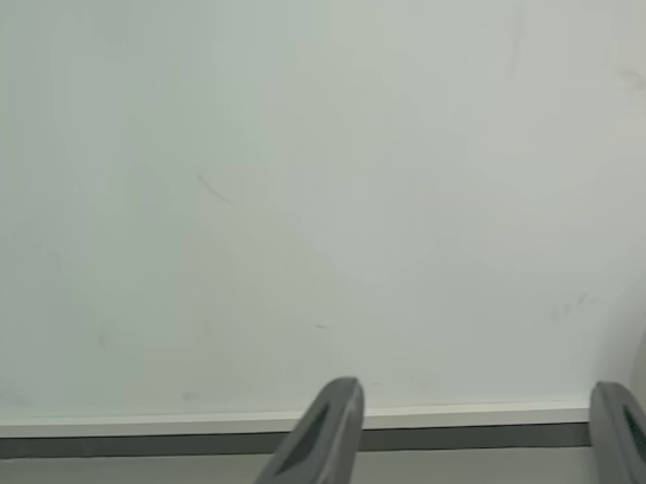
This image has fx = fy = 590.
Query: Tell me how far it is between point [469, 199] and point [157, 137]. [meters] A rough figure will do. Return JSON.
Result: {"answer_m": 0.32}
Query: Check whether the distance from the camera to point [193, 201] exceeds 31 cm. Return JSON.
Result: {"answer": true}
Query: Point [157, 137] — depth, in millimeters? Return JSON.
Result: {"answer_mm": 660}
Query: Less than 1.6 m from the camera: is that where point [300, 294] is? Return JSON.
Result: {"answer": true}
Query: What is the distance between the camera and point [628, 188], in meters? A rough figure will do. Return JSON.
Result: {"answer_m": 0.53}
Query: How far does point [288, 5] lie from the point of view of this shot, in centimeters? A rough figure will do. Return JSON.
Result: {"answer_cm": 57}
